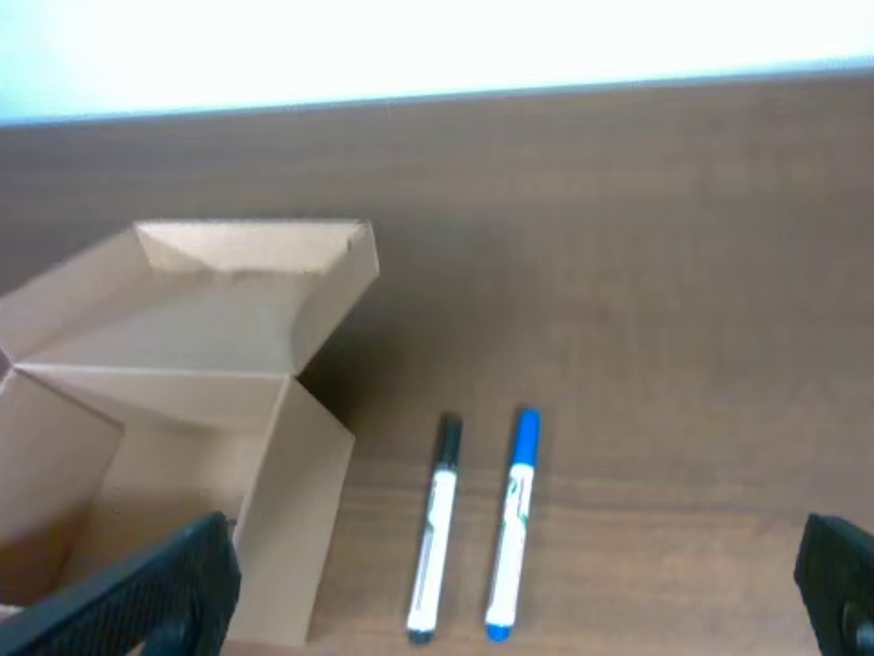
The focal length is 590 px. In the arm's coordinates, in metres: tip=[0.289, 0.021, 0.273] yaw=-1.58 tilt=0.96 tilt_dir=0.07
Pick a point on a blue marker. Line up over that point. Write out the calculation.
Blue marker: at (514, 529)
Spot straight below the gripper: (584, 634)
Offset right in the picture ≈ -0.041 m
Offset up in the picture ≈ 0.058 m
Picture right, in the arm's axes = (cos(yaw), sin(yaw)) = (cos(-1.58), sin(-1.58)) = (-0.009, -1.000)
Picture up, in the arm's axes = (-sin(yaw), cos(yaw)) = (1.000, -0.009)
Move = offset right × picture right + offset up × picture up = -0.041 × (-0.009, -1.000) + 0.058 × (1.000, -0.009) = (0.058, 0.040) m
Goal = tip + move = (0.289, 0.021) + (0.058, 0.040) = (0.347, 0.061) m
Distance to move = √(0.058² + 0.040²) = 0.070 m
Lined up already (within 0.02 m)? 0.070 ≥ 0.02, so no
